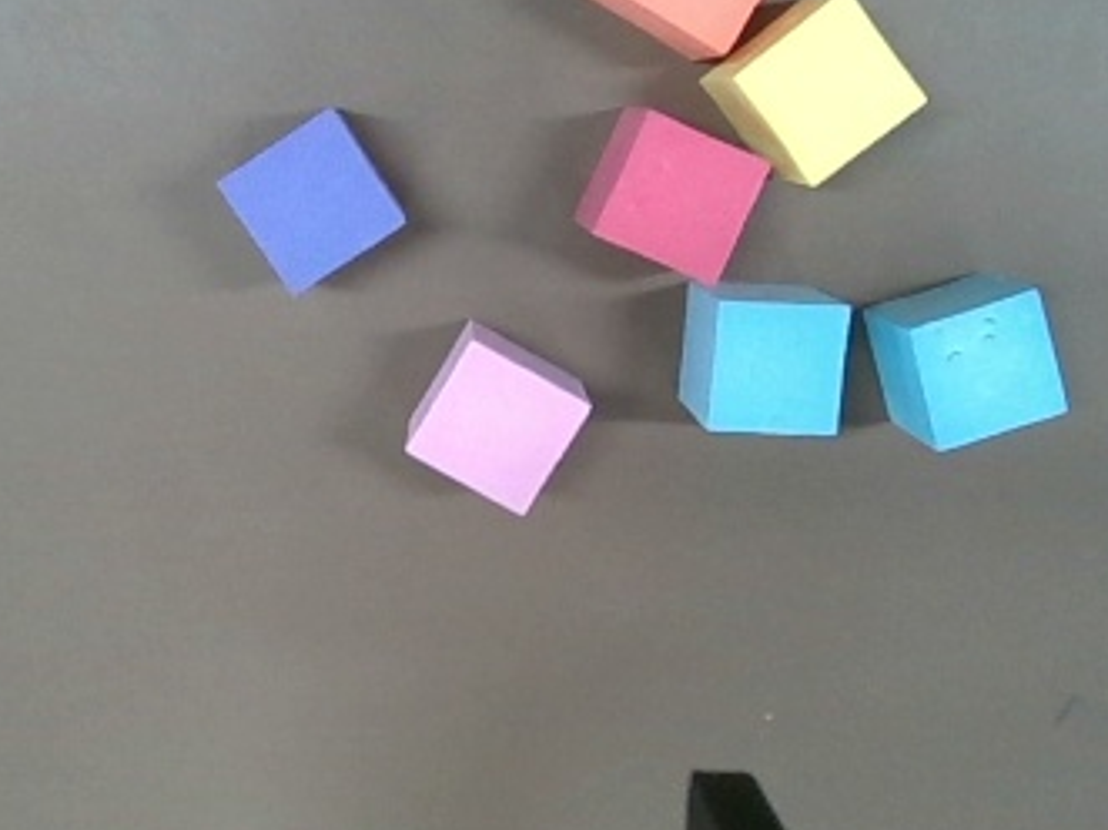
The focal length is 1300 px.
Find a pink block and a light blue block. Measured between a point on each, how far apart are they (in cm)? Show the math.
Pink block: at (503, 409), depth ≈ 58.5 cm
Light blue block: at (965, 356), depth ≈ 57.7 cm
Difference in the image plane ≈ 20.7 cm
Depth difference = 58.5 - 57.7 = 0.8 cm
Total distance = √(difference in the image plane² + depth difference²) = √(20.7² + 0.8²) = 20.7 cm
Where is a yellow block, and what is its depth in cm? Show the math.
Pixel: (818, 88)
Edge pixels: (744, 141), (883, 37)
Size in pixels = √((883 - 744)² + (141 - 37)²) = 174 px
True size ≈ 7.2 cm
Distance from the camera = focal length × true size / size in pixels = 1300 × 7.2 / 174 = 53.8 cm
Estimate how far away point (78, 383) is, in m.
0.65
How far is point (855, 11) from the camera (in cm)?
54.9
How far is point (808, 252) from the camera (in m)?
0.63
